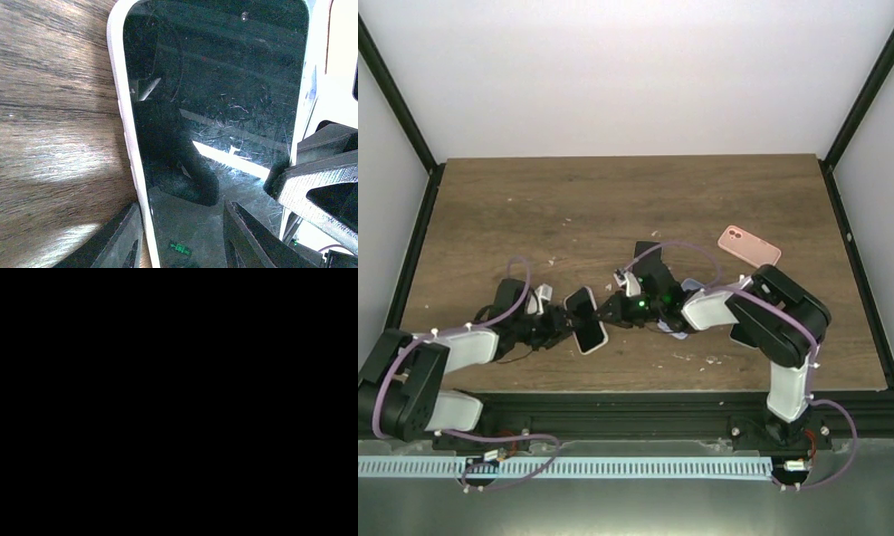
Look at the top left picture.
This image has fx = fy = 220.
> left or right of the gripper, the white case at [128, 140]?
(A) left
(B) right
(A)
